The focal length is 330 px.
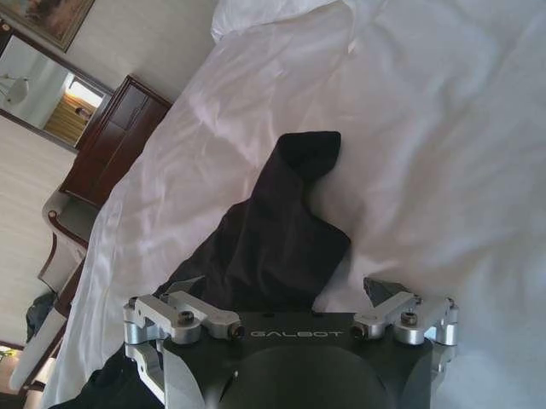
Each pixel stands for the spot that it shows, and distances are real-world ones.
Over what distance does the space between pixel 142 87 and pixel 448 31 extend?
9.569 ft

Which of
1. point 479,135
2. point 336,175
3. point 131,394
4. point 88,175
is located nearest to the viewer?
point 479,135

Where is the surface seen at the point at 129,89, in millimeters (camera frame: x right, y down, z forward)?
(-1165, -969, 2753)

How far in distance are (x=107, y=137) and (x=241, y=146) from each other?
272.4 centimetres

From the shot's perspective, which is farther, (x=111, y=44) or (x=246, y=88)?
(x=111, y=44)

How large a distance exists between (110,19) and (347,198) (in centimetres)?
344.8

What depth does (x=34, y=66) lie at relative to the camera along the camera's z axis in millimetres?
2846

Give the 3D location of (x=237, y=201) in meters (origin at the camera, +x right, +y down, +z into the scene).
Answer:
(-0.043, -0.007, 0.448)

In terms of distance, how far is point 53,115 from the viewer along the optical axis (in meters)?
3.027

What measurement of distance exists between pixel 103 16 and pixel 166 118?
7.308 feet

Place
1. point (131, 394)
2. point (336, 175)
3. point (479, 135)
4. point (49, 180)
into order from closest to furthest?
point (479, 135)
point (336, 175)
point (131, 394)
point (49, 180)

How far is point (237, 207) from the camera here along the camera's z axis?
1.353ft

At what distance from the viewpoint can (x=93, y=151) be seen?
2852 millimetres

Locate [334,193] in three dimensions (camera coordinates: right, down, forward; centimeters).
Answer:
(5.3, -1.1, 27.4)

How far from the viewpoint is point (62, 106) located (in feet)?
9.921

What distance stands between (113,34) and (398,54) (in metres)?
3.373

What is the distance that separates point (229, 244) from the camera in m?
0.386

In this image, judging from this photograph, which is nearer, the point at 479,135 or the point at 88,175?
the point at 479,135

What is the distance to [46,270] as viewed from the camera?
3471 millimetres

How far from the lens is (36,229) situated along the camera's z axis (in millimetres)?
3386

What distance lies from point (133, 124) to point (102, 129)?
0.819 feet

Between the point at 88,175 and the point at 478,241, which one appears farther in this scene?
the point at 88,175

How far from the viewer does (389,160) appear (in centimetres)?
24.5
